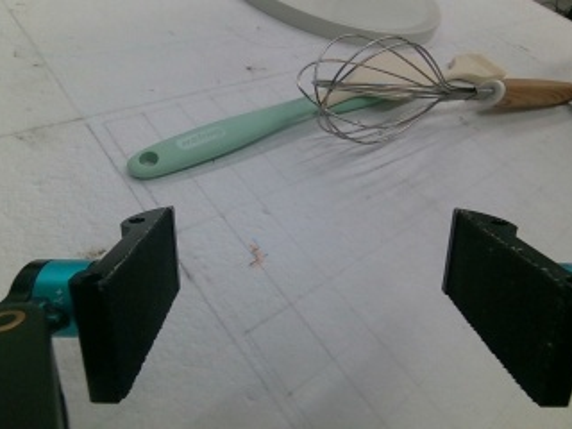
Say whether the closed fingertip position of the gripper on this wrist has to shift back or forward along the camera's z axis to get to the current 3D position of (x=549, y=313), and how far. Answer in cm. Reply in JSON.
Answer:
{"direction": "back", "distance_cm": 4.5}

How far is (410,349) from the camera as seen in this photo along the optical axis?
142 millimetres

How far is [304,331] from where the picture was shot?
135 millimetres

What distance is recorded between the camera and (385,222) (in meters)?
0.181

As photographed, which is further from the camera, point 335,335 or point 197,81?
point 197,81

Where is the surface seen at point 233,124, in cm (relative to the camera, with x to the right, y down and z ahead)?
(-2.5, -4.3, 18.3)

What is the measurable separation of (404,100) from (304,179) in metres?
0.118

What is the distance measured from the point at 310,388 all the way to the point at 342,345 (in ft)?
0.065

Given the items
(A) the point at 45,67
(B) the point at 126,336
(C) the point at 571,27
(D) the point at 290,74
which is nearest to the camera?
(B) the point at 126,336

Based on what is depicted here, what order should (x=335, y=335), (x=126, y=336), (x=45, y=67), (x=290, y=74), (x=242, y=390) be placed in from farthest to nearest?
(x=290, y=74) > (x=45, y=67) > (x=335, y=335) > (x=242, y=390) > (x=126, y=336)

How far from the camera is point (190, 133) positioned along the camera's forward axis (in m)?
0.173

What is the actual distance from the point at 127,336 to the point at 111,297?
0.010 metres

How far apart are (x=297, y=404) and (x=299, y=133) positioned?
0.446 feet

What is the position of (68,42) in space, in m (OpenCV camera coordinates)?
(-0.121, -0.096, 0.210)

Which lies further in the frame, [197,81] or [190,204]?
[197,81]

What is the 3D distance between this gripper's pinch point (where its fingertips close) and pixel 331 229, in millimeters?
58

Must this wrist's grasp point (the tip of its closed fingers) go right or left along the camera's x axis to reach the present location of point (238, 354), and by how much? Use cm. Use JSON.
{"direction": "left", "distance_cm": 2.2}

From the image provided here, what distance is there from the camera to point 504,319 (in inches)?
3.16

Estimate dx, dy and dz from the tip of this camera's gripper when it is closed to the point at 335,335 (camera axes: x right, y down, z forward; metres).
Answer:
(0.010, 0.036, 0.025)

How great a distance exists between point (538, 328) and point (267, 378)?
0.259ft

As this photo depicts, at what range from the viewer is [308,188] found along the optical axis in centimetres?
18.2

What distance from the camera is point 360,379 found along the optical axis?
0.425 feet

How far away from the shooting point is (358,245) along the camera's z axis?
0.550 feet

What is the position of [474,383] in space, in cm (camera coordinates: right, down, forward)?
(6.7, 6.0, 14.0)

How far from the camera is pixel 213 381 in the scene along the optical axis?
0.117 m

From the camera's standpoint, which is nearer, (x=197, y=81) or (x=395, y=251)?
(x=395, y=251)

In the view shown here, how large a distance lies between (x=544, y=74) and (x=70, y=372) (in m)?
0.425
